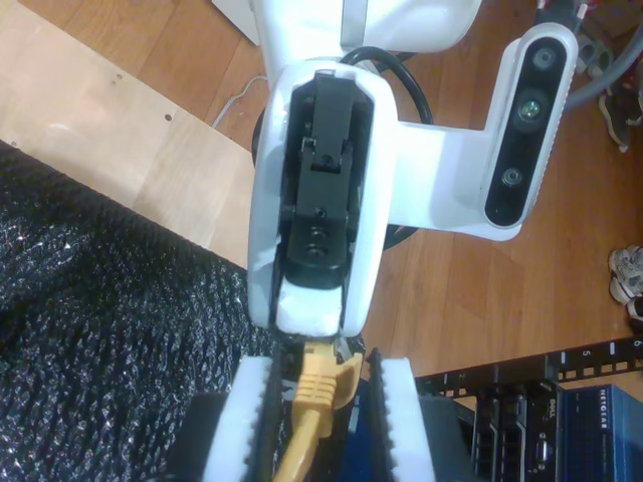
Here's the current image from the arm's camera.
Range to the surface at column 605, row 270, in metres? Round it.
2.90

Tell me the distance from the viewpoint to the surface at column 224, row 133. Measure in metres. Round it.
1.74

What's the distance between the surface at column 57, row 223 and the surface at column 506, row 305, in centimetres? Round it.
206

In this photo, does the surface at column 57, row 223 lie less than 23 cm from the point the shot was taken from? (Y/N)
N

